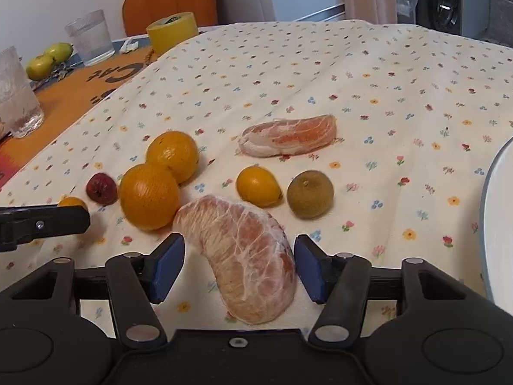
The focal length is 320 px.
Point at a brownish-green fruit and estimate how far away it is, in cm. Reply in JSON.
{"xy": [310, 194], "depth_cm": 17.2}
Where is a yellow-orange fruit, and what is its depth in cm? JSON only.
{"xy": [259, 187], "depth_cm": 19.0}
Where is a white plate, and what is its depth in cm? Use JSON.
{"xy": [505, 189], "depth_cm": 12.1}
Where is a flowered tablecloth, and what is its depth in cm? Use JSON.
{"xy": [315, 73], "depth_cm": 31.5}
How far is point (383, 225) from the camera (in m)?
0.162
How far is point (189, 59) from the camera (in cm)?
40.8
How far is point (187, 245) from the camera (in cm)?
18.7
